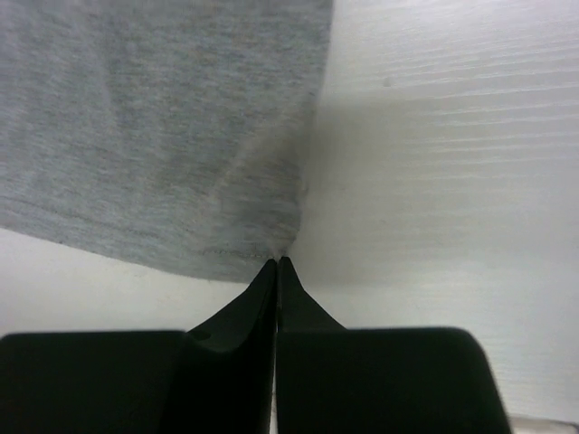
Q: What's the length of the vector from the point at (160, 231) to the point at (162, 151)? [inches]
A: roughly 1.5 inches
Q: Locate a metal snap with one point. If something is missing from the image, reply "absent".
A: absent
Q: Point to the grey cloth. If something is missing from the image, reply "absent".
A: (164, 118)
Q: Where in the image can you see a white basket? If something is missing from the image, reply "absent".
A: absent
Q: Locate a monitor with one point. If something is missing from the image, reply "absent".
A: absent
